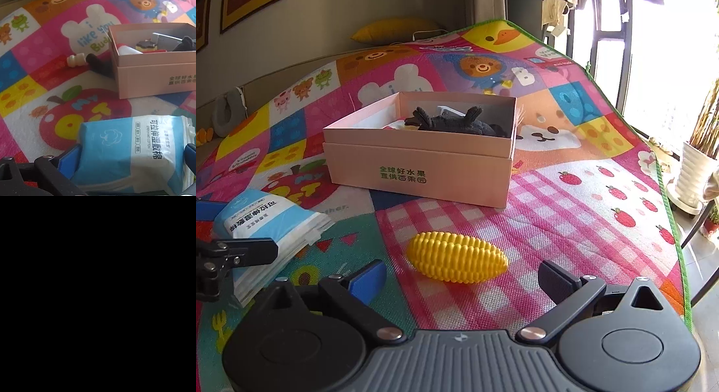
The z-distance from the camera to the box at (176,78) is 24.5 cm.
From the lens, the spot at (139,96) is about 26.2 cm away.
Of the spot at (195,140) and the spot at (92,94), the more distant from the viewpoint is the spot at (92,94).
The spot at (126,94) lies at roughly 26.0 cm from the camera.
The range from the camera to the spot at (65,61) is 40.2 cm.
